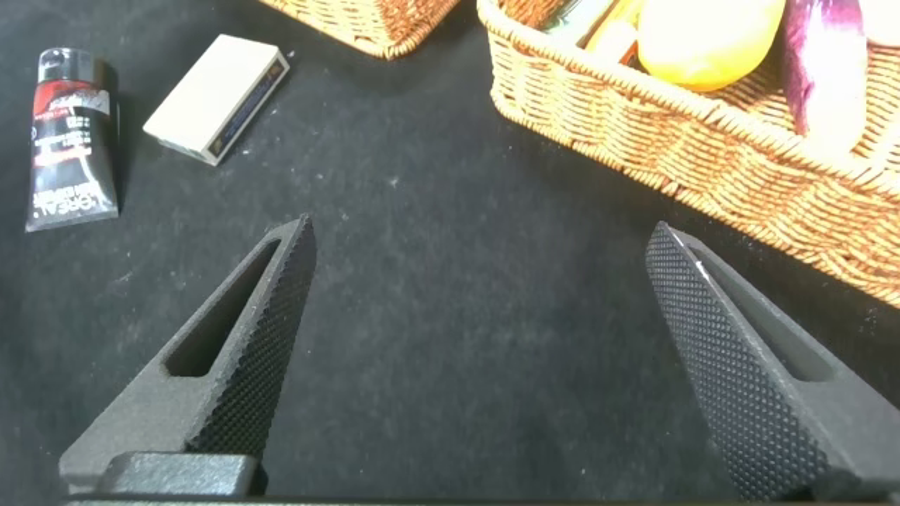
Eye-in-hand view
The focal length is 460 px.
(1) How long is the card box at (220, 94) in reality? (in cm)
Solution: 9.7cm.
